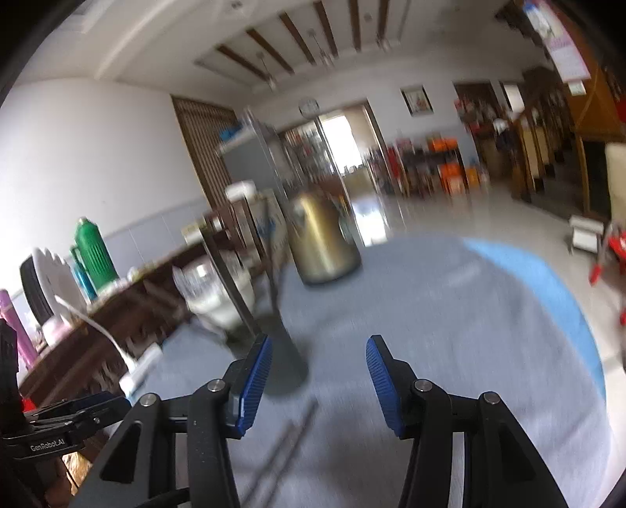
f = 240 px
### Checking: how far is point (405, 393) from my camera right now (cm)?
About 7.3 cm

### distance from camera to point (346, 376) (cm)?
About 28.1 cm

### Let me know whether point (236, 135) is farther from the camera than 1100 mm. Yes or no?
Yes

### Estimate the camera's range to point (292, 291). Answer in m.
About 0.577 m

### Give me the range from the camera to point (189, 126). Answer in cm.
About 221.3 cm

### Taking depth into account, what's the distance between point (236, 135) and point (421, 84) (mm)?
About 3441 mm

